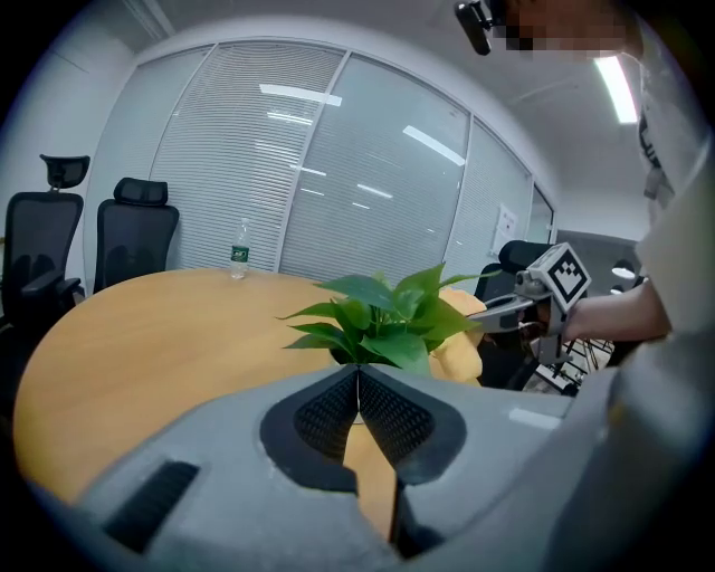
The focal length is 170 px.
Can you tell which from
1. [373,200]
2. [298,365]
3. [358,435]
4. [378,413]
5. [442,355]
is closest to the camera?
[378,413]

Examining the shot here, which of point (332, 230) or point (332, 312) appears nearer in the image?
point (332, 312)

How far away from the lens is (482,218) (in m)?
1.19

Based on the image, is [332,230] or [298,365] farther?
[332,230]

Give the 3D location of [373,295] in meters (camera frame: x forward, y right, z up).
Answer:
(0.161, 0.015, -0.012)

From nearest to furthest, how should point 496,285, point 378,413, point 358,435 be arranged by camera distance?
point 378,413
point 358,435
point 496,285

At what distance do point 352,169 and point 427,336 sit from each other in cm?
103.3

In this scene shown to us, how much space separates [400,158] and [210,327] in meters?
1.25

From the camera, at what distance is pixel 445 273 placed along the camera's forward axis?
1217mm

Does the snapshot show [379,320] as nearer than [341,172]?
Yes

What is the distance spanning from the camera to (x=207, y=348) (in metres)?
0.23

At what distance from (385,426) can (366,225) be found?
1.01 meters

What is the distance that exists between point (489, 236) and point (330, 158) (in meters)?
1.43

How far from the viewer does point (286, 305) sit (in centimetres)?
48.3

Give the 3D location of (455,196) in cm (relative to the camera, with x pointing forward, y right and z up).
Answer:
(108.0, 72.8, 65.8)

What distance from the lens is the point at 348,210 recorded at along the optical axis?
944mm

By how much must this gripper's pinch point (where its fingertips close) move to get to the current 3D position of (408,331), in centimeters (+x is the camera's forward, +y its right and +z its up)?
(5.9, 4.4, 0.3)

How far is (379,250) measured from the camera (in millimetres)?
1050

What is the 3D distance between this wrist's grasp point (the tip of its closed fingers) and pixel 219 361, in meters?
0.26

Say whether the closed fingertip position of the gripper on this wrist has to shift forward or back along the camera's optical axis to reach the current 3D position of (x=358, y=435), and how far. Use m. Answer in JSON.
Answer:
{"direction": "forward", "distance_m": 0.061}

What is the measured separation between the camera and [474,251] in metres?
1.24

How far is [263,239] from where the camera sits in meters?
0.87

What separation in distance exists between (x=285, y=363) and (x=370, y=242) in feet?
2.88

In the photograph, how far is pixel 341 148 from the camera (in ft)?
2.74

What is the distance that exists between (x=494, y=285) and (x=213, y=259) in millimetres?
1562

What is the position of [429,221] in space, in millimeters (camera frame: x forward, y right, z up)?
(1082, 496, 431)

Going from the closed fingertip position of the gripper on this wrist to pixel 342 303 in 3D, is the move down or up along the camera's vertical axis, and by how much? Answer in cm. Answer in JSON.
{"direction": "up", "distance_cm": 3.1}
